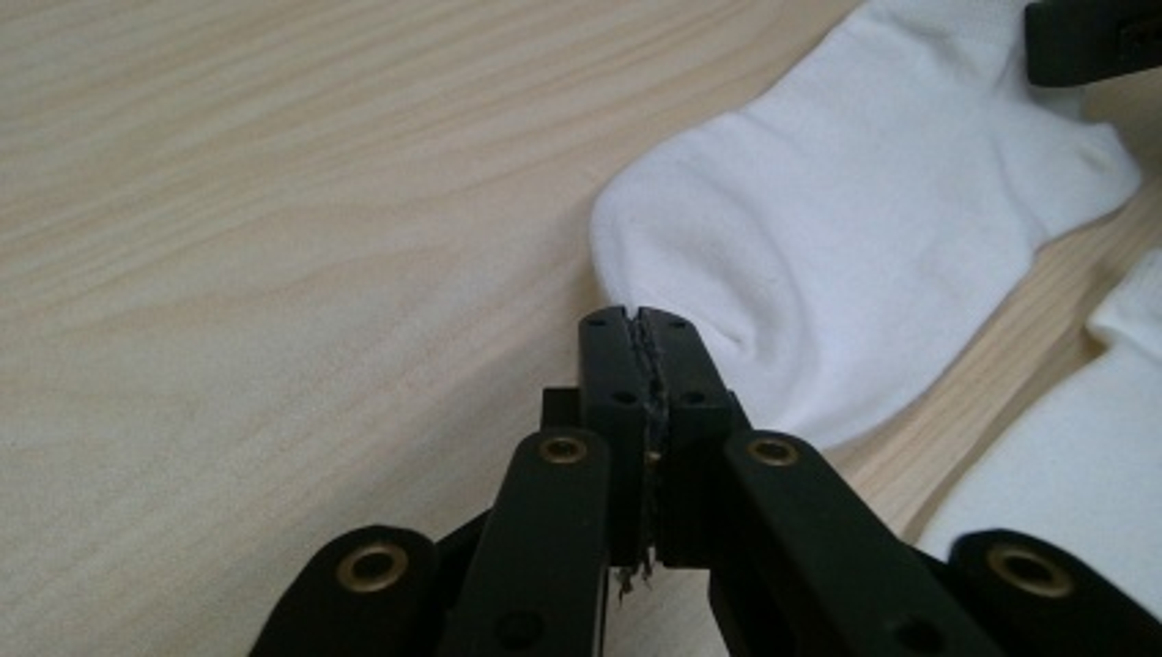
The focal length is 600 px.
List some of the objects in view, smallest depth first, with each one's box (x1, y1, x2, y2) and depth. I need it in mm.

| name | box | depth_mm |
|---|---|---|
| white sock | [918, 249, 1162, 616] | 130 |
| white sock | [592, 0, 1137, 446] | 140 |

